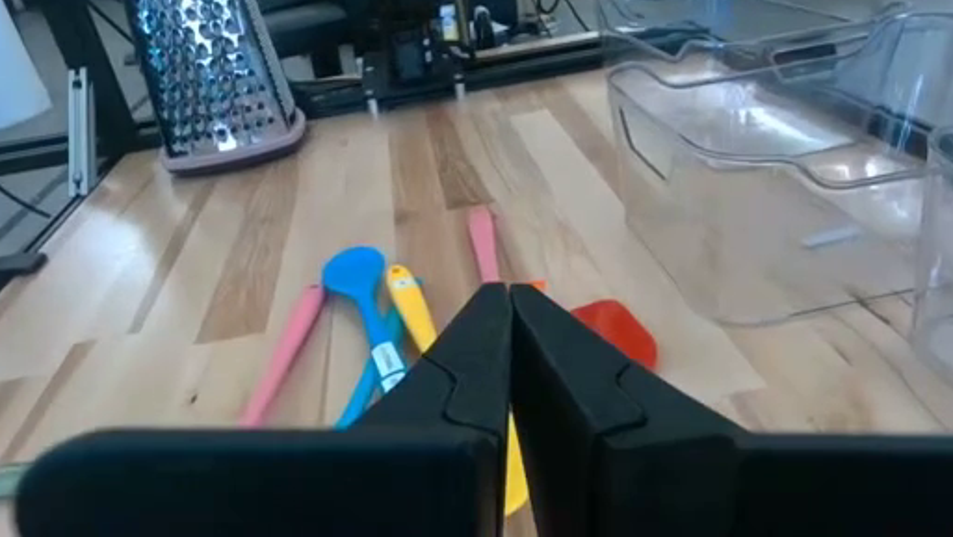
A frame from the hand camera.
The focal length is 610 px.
Operator: Compute the x-y correction (tool frame, no approach) needed to point the gripper at the handle at (x=305, y=313). I need it in inches.
Robot: Left 4.2 inches, then down 5.6 inches.
Operator: Tool tip moves 4 inches along its heading. Still short of the handle at (x=305, y=313) afterwards? Write 1 for yes and 0 for no.
Robot: 1
